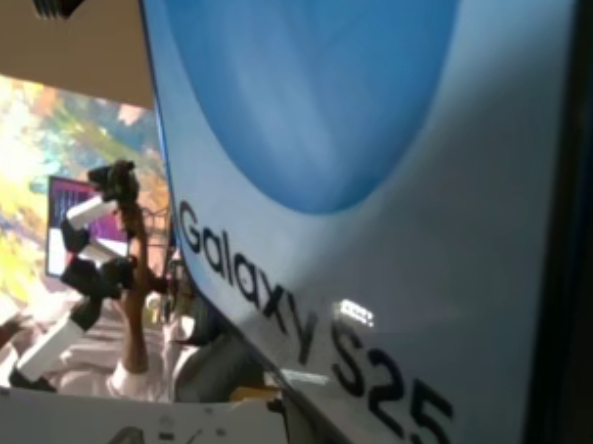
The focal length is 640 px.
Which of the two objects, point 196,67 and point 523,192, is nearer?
point 523,192

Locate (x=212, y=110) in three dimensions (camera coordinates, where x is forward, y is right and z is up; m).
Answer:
(0.081, -0.011, 0.014)

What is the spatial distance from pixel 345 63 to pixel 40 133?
256.1cm

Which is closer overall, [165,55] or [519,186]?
[519,186]

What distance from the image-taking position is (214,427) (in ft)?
1.11

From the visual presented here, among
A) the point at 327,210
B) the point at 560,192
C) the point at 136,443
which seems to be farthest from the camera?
the point at 136,443

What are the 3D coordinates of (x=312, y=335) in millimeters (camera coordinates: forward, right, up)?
(73, 2, -13)

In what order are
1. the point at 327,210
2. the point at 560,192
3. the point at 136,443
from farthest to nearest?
the point at 136,443, the point at 327,210, the point at 560,192

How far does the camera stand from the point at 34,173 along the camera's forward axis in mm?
2459

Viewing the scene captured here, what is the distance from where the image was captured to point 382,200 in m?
0.06

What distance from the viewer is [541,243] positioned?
4.2cm

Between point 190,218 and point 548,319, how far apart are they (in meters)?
0.07

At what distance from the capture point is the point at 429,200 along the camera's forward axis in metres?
0.05

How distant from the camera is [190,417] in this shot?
34.1cm

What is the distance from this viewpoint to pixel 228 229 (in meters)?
0.09

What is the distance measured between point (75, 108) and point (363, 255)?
8.236ft

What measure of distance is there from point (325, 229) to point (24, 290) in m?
2.90

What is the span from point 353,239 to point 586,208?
25mm

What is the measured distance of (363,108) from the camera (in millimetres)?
54

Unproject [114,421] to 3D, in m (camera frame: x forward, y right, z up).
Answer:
(0.323, -0.095, -0.104)

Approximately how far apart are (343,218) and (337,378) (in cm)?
2.0

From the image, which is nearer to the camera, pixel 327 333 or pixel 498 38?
pixel 498 38

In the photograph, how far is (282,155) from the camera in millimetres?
68
